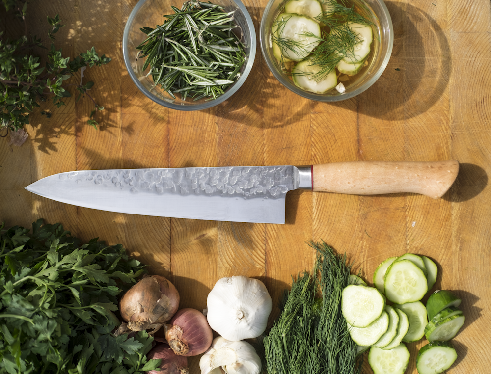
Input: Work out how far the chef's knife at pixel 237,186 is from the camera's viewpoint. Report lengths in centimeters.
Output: Looks like 35.7 cm.
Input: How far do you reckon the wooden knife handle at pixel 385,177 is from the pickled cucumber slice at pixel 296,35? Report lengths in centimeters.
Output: Close to 13.7 cm.
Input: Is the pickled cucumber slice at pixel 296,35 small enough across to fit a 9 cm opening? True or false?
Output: True
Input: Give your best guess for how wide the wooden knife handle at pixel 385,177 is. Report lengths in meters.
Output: Around 0.025 m across.
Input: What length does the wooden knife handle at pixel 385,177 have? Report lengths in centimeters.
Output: Somewhere around 11.9 cm.
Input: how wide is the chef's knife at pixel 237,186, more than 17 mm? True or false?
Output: True
